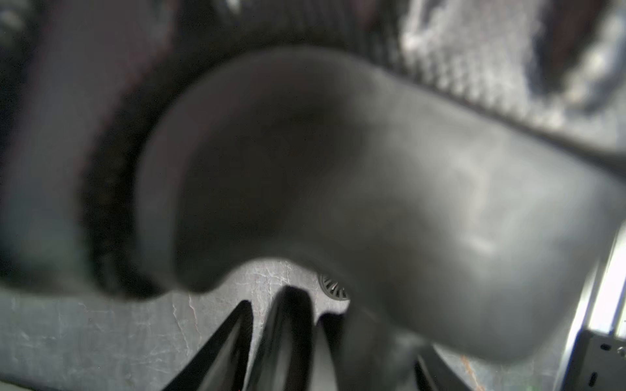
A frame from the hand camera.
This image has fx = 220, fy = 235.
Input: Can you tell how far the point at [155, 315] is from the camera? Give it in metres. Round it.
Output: That's 0.25 metres.
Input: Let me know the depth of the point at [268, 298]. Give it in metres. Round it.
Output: That's 0.25 metres.
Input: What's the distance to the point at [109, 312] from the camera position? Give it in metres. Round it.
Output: Roughly 0.25 metres from the viewpoint.
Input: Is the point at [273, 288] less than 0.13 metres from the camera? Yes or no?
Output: No
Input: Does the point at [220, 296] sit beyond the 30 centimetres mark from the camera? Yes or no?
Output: No
